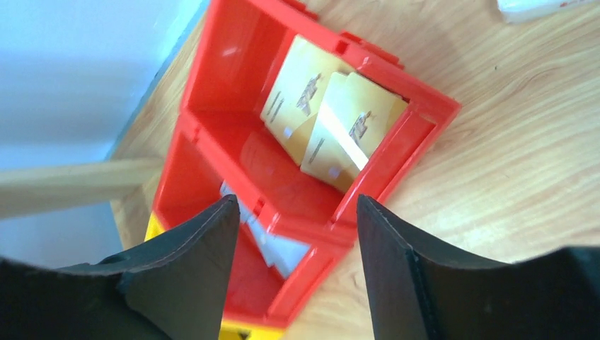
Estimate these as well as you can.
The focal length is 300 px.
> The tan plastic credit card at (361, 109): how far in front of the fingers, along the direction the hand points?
9.6 cm more.
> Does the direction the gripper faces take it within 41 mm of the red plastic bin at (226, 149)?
No
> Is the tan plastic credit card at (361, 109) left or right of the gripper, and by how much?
From here, 5.3 cm to the right.
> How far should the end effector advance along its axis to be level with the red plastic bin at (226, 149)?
Estimated 8.3 cm.
